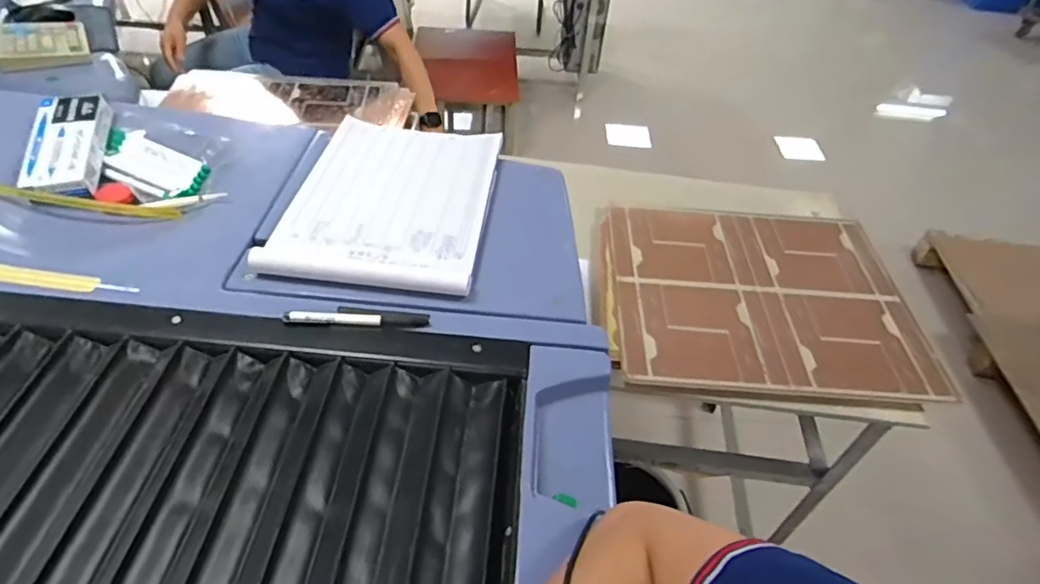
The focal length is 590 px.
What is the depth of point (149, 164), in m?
0.704
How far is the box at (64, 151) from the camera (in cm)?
69.5
